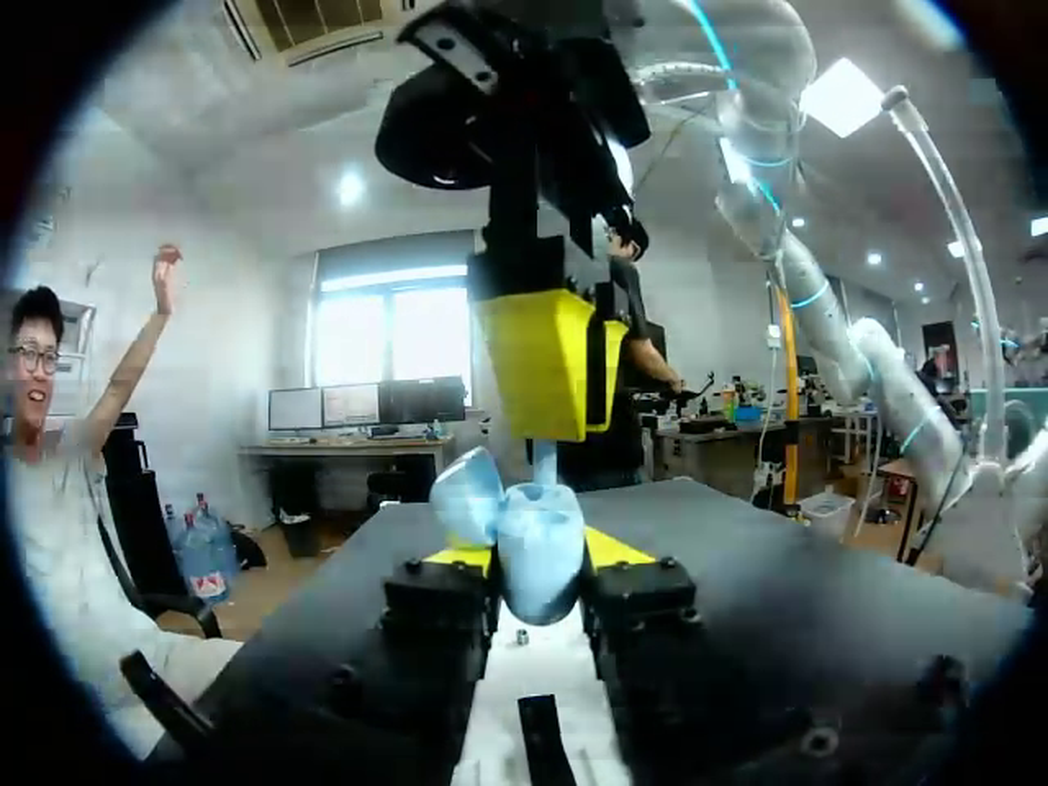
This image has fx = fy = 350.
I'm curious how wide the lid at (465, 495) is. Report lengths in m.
0.022 m
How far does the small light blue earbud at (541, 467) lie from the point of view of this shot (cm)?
10.2 cm
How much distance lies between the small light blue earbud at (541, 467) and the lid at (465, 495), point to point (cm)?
2.4 cm
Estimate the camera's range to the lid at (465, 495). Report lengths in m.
0.096 m
